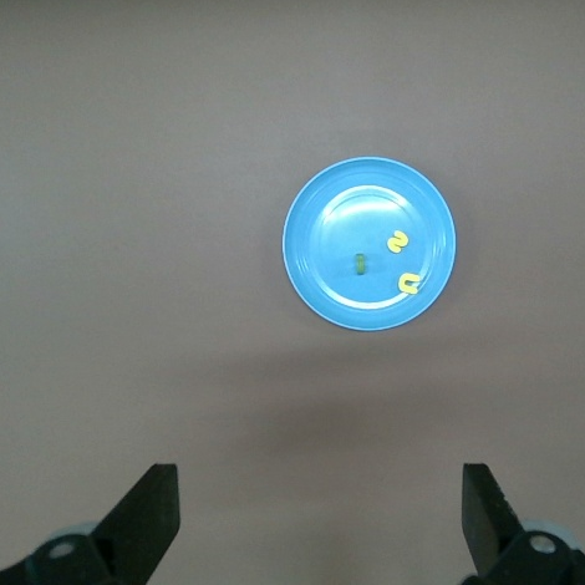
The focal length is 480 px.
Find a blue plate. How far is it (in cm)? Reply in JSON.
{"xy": [324, 210], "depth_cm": 56.4}
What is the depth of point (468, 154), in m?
0.569
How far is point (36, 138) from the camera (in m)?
0.553
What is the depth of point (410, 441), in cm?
60.5
